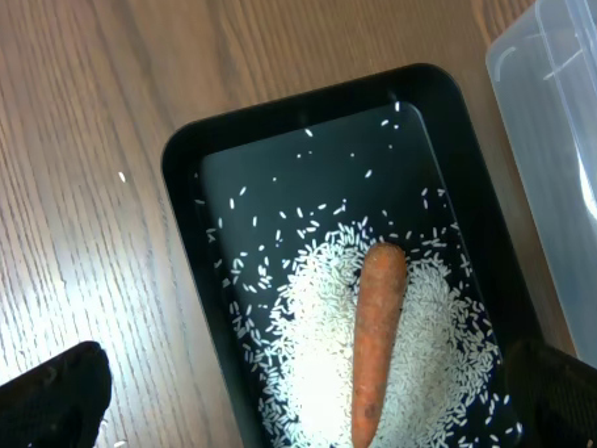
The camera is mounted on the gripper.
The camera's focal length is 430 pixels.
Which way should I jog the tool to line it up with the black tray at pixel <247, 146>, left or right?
Left
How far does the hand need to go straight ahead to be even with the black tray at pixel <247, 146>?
About 7.9 in
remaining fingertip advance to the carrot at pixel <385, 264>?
About 5.8 in
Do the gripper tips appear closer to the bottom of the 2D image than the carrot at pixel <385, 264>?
Yes
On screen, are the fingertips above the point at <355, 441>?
Yes
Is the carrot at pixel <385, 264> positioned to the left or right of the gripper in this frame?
Right
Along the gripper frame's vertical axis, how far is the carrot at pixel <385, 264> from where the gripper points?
2.8 in down
